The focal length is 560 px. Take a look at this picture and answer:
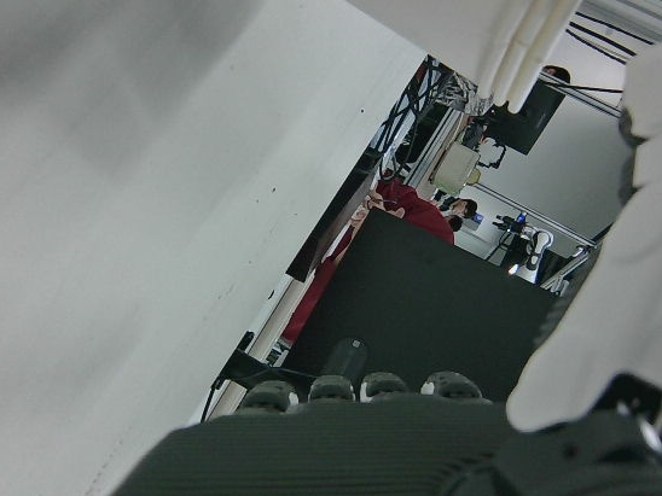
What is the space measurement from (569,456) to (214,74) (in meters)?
0.209

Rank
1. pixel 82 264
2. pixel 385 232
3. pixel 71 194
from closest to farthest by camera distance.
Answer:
1. pixel 71 194
2. pixel 82 264
3. pixel 385 232

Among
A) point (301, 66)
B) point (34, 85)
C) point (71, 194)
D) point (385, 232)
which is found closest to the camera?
point (34, 85)

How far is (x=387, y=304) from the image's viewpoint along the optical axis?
0.712 m

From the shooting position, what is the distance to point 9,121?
154 millimetres

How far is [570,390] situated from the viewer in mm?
81

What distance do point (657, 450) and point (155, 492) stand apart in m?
0.072

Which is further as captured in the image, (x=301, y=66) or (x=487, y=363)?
(x=487, y=363)

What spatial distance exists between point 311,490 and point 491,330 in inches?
25.46

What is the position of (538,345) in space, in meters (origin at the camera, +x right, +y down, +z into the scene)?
(0.034, 0.016, 0.091)

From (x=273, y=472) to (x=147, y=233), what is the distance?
0.192m

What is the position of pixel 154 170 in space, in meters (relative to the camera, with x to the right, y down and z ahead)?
(-0.073, -0.032, 0.234)

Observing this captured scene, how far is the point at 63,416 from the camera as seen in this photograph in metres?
0.272

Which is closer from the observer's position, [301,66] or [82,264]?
[82,264]

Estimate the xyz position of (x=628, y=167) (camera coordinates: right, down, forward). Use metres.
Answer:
(0.051, -0.014, 0.095)

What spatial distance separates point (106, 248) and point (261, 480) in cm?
17.2

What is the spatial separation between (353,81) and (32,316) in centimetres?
30.0

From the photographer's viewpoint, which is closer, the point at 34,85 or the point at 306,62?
the point at 34,85

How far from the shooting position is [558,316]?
94 mm

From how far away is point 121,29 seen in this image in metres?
0.175

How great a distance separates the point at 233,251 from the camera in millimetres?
381

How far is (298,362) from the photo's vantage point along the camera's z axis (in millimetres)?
703

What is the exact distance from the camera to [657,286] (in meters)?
0.080
